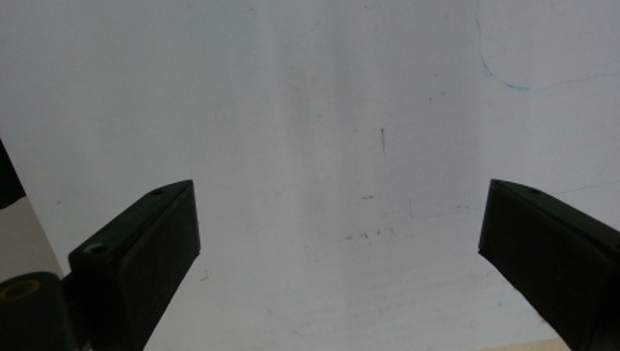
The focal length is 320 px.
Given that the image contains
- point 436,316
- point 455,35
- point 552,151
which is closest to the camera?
point 455,35

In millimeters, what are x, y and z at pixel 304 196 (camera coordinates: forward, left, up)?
(210, 3, -14)

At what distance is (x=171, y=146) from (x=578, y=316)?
201 mm

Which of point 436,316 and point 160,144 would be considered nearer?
point 160,144

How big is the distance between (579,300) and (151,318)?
0.092 metres

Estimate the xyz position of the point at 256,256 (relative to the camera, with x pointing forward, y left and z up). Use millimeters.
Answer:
(222, 37, -57)

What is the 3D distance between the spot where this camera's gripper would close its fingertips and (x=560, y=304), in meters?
0.067

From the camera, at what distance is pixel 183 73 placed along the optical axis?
7.38 inches

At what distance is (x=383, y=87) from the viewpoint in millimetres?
191

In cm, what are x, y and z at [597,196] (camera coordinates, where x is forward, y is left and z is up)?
(21.3, -19.4, -1.5)

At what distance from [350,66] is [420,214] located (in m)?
0.108

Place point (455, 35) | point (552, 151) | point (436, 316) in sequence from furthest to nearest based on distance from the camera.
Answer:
point (436, 316) > point (552, 151) > point (455, 35)

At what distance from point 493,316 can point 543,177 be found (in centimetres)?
11.1

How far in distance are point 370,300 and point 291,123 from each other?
14.1 centimetres

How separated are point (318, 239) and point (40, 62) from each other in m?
0.200

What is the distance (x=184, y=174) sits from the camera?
20.5cm

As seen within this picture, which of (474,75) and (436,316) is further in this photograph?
(436,316)

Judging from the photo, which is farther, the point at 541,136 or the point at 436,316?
the point at 436,316

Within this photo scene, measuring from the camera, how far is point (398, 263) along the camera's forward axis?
226 mm

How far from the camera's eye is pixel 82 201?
210 mm

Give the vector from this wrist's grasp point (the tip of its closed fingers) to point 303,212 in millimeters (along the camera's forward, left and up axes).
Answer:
(101, 13, -19)

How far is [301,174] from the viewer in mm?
206

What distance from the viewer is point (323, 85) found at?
190 millimetres

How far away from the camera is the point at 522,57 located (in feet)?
0.616

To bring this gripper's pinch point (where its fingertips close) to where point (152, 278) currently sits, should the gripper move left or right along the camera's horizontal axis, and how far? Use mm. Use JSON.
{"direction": "left", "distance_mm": 44}

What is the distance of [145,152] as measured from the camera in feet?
0.658

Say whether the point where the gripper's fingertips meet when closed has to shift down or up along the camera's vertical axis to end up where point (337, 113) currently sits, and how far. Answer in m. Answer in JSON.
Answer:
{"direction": "up", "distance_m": 0.044}
